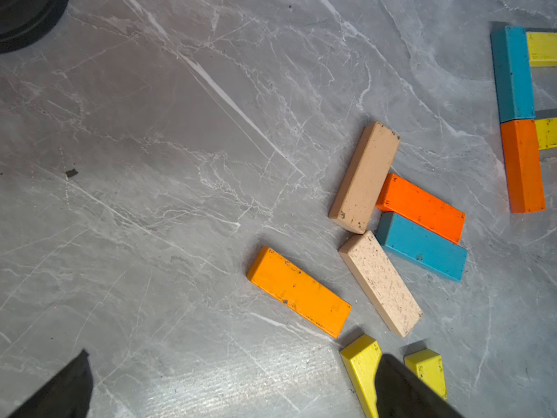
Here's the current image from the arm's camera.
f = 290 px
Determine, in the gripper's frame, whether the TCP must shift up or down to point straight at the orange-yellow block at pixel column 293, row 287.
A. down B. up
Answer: A.
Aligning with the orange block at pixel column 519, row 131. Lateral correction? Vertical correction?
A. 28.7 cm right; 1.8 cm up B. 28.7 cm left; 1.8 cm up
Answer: A.
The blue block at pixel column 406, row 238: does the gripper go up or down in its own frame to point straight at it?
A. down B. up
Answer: A.
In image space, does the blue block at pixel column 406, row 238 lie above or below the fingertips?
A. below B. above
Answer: B.
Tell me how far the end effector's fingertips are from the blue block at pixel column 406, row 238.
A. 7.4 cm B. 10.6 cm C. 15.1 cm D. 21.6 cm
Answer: D.
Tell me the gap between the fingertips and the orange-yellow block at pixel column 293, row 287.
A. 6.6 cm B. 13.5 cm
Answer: B.
